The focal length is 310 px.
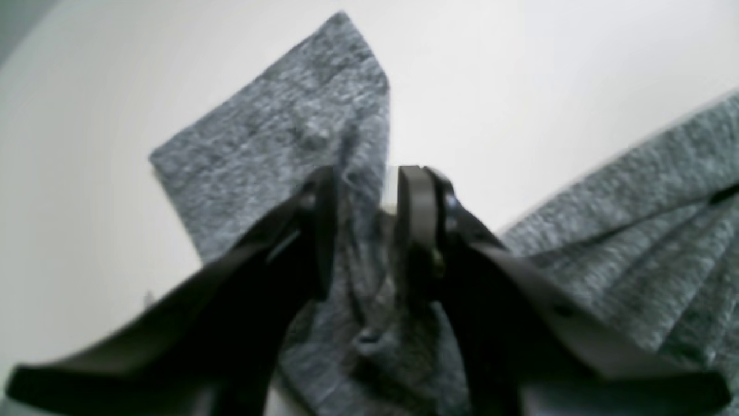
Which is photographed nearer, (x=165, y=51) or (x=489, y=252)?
(x=489, y=252)

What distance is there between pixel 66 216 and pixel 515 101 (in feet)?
0.697

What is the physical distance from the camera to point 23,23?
165 millimetres

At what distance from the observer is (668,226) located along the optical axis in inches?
4.56

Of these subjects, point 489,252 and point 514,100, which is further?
point 514,100

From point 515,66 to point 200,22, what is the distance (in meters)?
0.147

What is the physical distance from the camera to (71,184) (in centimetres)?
14.8

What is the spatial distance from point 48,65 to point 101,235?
10.1cm

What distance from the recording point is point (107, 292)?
134 mm

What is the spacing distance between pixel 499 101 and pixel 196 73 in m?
0.138

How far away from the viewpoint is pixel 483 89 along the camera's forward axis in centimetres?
13.9

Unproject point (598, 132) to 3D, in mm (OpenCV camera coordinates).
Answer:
(94, -33, 131)

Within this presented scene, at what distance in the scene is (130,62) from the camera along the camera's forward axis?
0.496 feet

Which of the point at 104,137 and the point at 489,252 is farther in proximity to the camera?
the point at 104,137

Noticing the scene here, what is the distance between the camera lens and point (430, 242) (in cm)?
9.0

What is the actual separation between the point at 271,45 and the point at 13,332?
0.176 m

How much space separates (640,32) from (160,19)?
220mm

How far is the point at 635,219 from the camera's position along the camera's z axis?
11.8 cm

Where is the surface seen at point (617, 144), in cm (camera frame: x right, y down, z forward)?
(10.1, -2.8, 12.9)

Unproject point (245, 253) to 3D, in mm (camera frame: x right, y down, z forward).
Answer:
(-31, 10, 75)

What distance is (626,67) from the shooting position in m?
0.132
